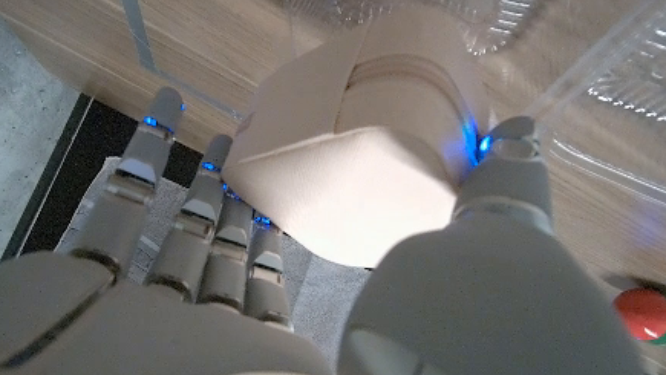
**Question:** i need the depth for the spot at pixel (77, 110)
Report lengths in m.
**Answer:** It's about 0.579 m away.

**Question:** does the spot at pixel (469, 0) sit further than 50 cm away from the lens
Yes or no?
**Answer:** No.

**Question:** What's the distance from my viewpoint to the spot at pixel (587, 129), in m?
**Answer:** The spot at pixel (587, 129) sits about 0.257 m away.

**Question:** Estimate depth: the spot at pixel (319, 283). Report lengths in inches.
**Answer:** Depth: 24.9 in.

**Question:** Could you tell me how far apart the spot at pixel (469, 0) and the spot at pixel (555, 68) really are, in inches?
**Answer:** It's about 2.6 in.

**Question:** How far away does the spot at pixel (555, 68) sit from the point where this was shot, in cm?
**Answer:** It's about 22.3 cm away.

